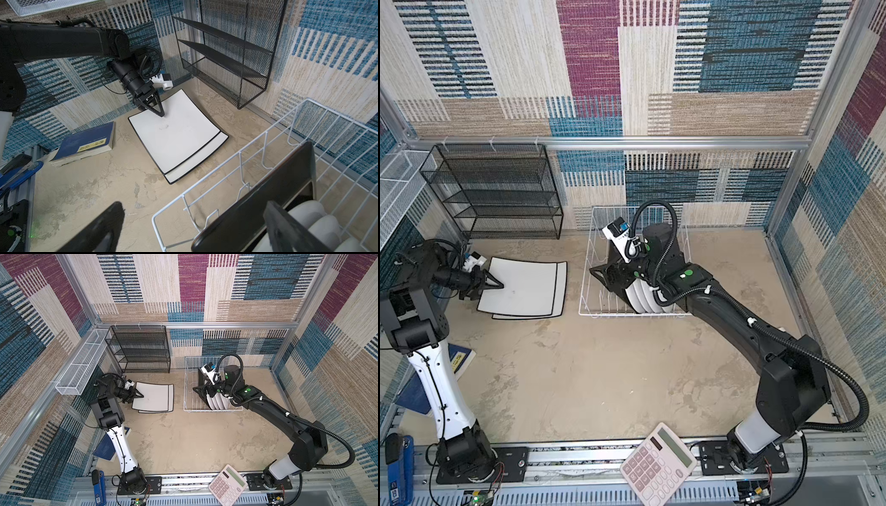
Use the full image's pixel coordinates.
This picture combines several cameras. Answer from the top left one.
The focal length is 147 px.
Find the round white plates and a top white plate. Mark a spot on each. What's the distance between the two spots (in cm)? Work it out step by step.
Round white plates: pixel (310, 211), depth ≈ 17.5 cm
Top white plate: pixel (178, 135), depth ≈ 48.2 cm
Gap across the image ≈ 20.7 cm
Depth gap = 48.2 − 17.5 = 30.7 cm
Total distance = √(gap across the image² + depth gap²) = √(20.7² + 30.7²) = 37.0 cm
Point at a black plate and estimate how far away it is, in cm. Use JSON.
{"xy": [248, 207], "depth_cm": 15.8}
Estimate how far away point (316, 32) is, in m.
0.326
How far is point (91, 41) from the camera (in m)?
0.330
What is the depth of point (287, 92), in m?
0.442
